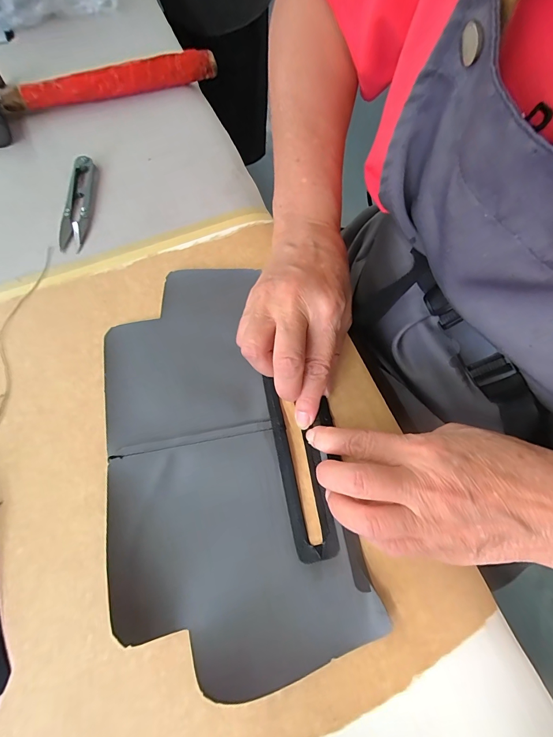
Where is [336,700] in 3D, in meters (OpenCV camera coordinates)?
(0.036, 0.199, 0.201)

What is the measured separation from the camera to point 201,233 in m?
0.310

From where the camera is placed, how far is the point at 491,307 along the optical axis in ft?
0.617

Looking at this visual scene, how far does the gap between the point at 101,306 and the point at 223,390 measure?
0.128 metres

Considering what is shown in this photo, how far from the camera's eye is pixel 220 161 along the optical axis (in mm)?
337

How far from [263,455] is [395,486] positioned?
0.310ft

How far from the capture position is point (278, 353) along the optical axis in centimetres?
21.7

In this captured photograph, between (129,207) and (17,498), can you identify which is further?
(129,207)

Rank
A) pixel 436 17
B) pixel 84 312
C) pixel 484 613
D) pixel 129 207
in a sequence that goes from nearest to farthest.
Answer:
1. pixel 436 17
2. pixel 484 613
3. pixel 84 312
4. pixel 129 207

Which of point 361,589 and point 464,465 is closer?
point 464,465

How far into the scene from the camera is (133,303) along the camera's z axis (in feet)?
0.937

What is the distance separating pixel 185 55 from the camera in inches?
14.08

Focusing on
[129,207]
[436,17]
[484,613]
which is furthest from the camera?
[129,207]

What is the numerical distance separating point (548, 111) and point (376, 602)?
0.275 metres

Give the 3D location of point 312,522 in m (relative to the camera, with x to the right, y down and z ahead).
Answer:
(0.025, 0.108, 0.235)

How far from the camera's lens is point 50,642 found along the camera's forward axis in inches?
8.06

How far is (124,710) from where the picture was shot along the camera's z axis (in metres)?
0.196

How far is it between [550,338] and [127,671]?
305 mm

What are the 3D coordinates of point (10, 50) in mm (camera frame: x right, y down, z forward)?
(-306, -367, 387)

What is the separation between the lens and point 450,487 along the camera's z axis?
186mm

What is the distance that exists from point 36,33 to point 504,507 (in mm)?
656

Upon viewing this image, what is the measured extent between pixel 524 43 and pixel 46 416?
1.138ft

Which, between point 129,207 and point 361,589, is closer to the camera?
point 361,589
